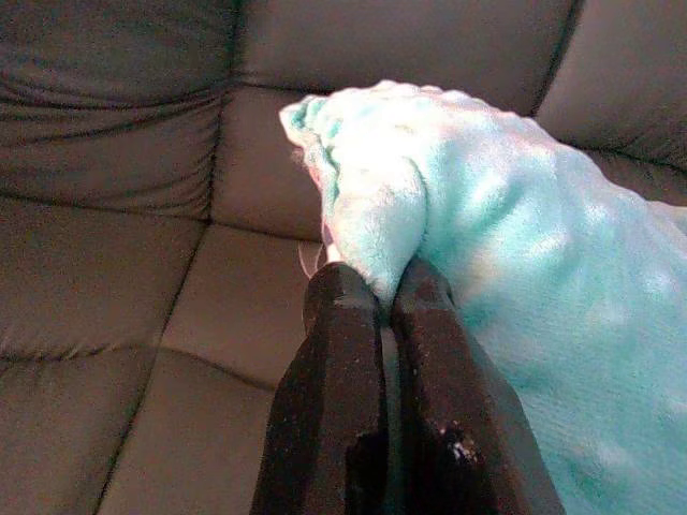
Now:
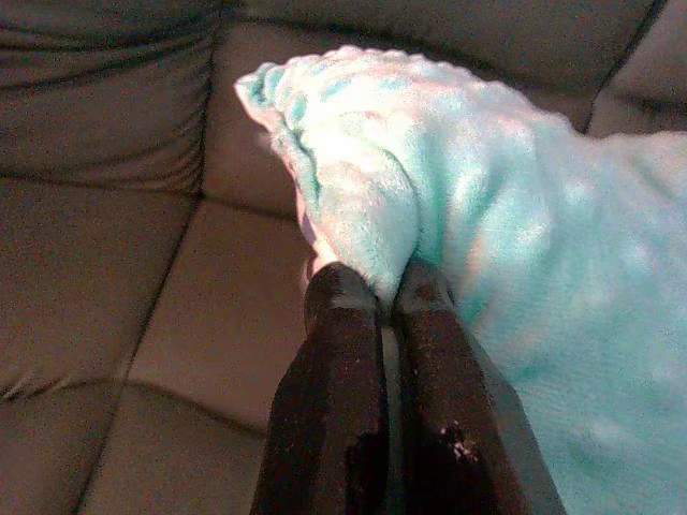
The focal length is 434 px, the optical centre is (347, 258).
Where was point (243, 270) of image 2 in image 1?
[244, 274]
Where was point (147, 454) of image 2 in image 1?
[178, 394]
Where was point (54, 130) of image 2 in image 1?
[99, 169]
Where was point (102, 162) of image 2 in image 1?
[134, 193]
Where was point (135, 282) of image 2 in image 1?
[162, 281]
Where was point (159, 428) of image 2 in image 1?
[186, 379]
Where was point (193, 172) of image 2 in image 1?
[202, 202]
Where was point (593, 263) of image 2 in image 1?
moved
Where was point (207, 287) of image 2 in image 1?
[217, 285]
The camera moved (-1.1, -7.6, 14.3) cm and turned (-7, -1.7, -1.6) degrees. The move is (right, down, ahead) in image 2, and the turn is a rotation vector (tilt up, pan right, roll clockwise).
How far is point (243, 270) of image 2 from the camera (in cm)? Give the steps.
Same point in image 1: (244, 274)
Lens distortion: small
With the camera's turn undone = (244, 274) rotated by (7, 1.7, 1.6) degrees = (258, 218)
Parallax in y = 218 − 270 = -52 px
Pixels from centre = 218 − 258 = -40 px
Depth = (focal length × move down − pixels from centre × move ahead) ÷ parallax = (434 × (-7.6) − (-40) × 14.3) ÷ (-52) = (-3298.4 − (-572)) ÷ (-52) = -2726.4 ÷ (-52) = 52.4 cm
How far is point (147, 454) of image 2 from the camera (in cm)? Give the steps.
Same point in image 1: (178, 394)
Lens distortion: small
With the camera's turn undone = (178, 394) rotated by (7, 1.7, 1.6) degrees = (194, 332)
Parallax in y = 332 − 454 = -122 px
Pixels from centre = 332 − 258 = 74 px
Depth = (focal length × move down − pixels from centre × move ahead) ÷ parallax = (434 × (-7.6) − 74 × 14.3) ÷ (-122) = (-3298.4 − 1058.2) ÷ (-122) = -4356.6 ÷ (-122) = 35.7 cm
